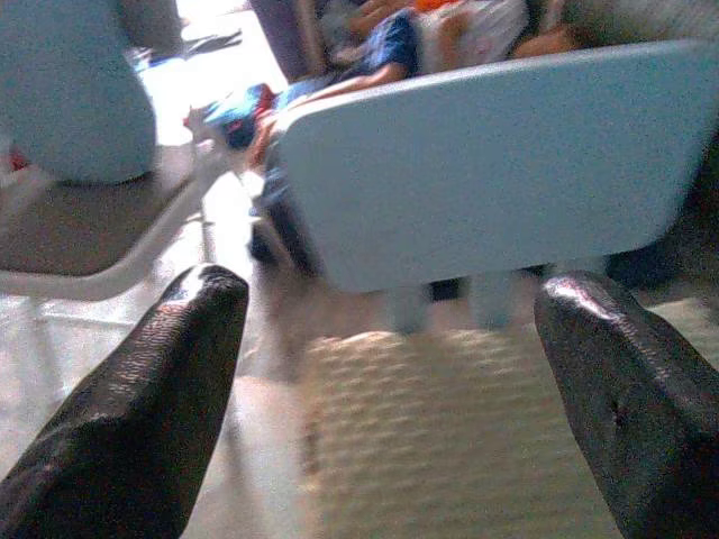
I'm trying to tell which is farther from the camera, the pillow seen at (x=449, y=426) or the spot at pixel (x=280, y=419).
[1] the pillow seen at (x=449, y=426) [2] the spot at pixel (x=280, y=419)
2
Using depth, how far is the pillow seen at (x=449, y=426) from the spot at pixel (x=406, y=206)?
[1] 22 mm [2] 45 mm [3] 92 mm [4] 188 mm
4
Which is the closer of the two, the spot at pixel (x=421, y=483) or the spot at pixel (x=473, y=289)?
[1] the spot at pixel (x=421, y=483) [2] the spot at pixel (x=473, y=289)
1
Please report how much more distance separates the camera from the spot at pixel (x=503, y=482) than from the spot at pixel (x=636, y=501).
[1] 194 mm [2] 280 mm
2
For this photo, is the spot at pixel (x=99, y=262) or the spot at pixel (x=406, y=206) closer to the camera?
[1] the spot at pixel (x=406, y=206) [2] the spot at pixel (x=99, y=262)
1
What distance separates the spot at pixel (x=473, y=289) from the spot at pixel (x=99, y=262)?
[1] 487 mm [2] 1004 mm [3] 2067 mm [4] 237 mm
1
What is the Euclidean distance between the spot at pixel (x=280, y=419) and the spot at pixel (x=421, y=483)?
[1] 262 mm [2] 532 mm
2
